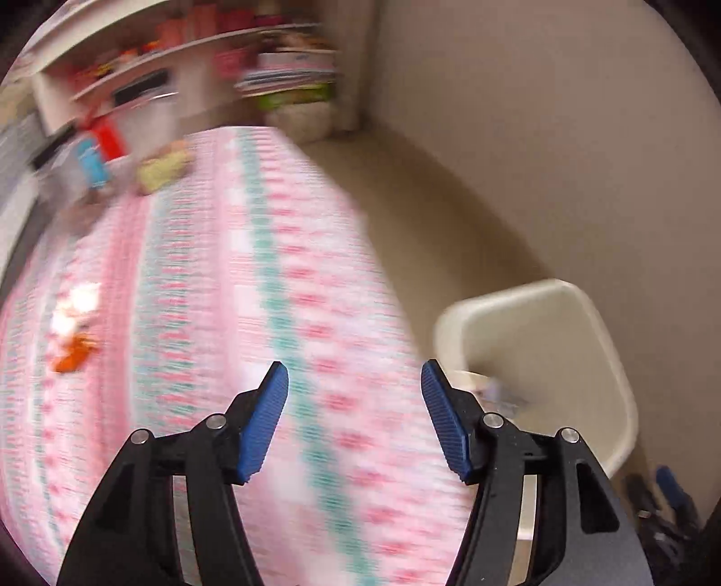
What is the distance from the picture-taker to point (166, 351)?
0.19m

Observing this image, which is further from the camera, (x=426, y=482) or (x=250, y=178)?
(x=250, y=178)

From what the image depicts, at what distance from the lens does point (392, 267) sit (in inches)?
23.26

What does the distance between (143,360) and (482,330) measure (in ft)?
1.08

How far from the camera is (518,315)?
281mm

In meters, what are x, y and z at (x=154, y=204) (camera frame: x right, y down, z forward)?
(-0.261, -0.122, 0.276)

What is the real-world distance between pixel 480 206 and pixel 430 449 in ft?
2.06

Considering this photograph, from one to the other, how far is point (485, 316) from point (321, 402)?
17.0cm

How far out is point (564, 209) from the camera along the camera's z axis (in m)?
0.42

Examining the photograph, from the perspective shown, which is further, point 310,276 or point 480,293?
point 480,293

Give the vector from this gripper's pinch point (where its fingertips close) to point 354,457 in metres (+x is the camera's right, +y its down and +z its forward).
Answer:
(0.000, 0.069, 0.030)

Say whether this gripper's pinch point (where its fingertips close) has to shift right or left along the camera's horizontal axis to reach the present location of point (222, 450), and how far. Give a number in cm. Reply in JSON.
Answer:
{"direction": "left", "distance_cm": 3.8}

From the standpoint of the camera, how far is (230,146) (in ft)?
1.14

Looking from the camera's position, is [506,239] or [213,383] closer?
[213,383]

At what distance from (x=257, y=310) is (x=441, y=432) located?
172 millimetres

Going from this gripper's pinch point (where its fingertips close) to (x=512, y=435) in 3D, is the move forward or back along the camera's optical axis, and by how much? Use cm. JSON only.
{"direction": "back", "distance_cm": 6.4}

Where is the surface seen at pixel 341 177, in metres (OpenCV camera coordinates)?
(-0.040, -0.353, 0.759)

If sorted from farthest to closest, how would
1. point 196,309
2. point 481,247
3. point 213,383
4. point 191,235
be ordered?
point 481,247, point 191,235, point 196,309, point 213,383

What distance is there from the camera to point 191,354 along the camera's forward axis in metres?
0.19

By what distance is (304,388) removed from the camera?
18.5 cm

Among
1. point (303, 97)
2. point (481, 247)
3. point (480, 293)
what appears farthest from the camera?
point (303, 97)

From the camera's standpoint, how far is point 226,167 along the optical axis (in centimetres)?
31.4

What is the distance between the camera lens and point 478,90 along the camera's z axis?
463 mm

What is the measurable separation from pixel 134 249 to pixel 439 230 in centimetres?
64.6

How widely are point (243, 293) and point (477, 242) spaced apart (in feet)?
2.02

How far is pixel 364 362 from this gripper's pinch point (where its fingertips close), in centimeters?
6.9

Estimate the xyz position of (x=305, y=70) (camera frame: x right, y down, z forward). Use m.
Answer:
(-0.157, -0.711, 0.638)
